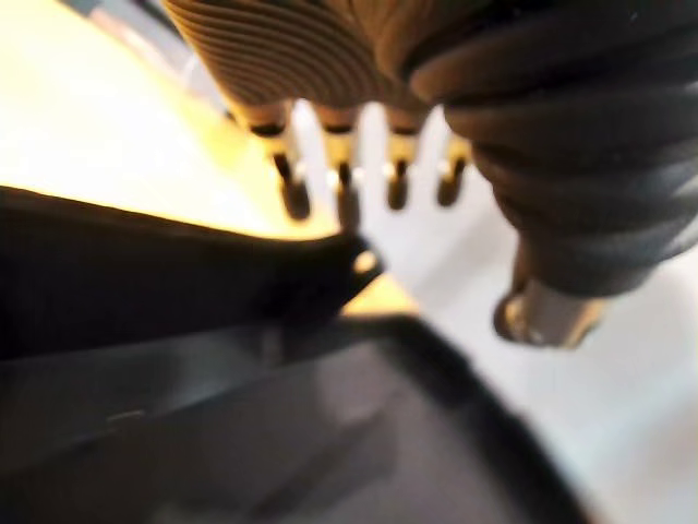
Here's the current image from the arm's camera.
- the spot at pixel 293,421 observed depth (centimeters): 10
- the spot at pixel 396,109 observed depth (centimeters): 14
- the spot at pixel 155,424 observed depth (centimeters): 9
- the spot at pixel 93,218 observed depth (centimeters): 10
